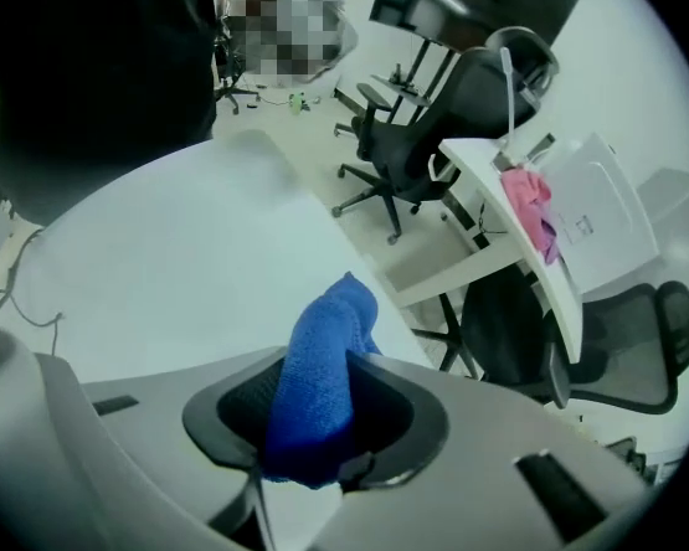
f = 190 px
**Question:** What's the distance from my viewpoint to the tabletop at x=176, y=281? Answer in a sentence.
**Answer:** Looking through the camera, the tabletop at x=176, y=281 is about 11.7 centimeters away.

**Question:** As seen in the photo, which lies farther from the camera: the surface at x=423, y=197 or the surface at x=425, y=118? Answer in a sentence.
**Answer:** Between the surface at x=423, y=197 and the surface at x=425, y=118, the object deeper in the scene is the surface at x=423, y=197.

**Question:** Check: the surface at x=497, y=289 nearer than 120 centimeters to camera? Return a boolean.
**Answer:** True

